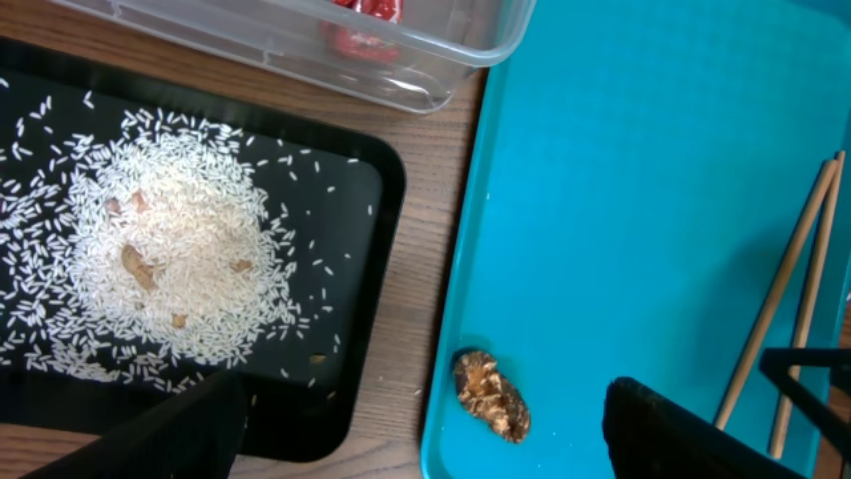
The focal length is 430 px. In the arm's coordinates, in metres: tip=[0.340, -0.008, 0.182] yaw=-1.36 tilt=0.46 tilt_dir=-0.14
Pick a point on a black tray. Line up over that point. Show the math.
Black tray: at (299, 419)
Where the gripper would land: (377, 287)
Gap right in the image ≈ -0.048 m
Gap up in the image ≈ -0.085 m
Image right, in the arm's axes = (cos(yaw), sin(yaw)) = (cos(-1.36), sin(-1.36)) = (0.209, -0.978)
Image up, in the arm's axes = (-sin(yaw), cos(yaw)) = (0.978, 0.209)
Move = gap right × image right + gap up × image up = -0.048 × (0.209, -0.978) + (-0.085) × (0.978, 0.209) = (-0.093, 0.029) m
Goal = tip + move = (0.340, -0.008) + (-0.093, 0.029) = (0.247, 0.021) m
Distance to move = √((-0.093)² + 0.029²) = 0.097 m
Already lined up (within 0.02 m)? 0.097 ≥ 0.02, so no
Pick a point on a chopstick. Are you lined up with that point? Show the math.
Chopstick: at (826, 224)
Where the gripper would land: (377, 287)
Gap right in the image ≈ 0.342 m
Gap up in the image ≈ 0.043 m
Image right, in the arm's axes = (cos(yaw), sin(yaw)) = (cos(-1.36), sin(-1.36)) = (0.209, -0.978)
Image up, in the arm's axes = (-sin(yaw), cos(yaw)) = (0.978, 0.209)
Move = gap right × image right + gap up × image up = 0.342 × (0.209, -0.978) + 0.043 × (0.978, 0.209) = (0.114, -0.325) m
Goal = tip + move = (0.340, -0.008) + (0.114, -0.325) = (0.454, -0.333) m
Distance to move = √(0.114² + (-0.325)²) = 0.344 m
Lined up (within 0.02 m)? 0.344 ≥ 0.02, so no
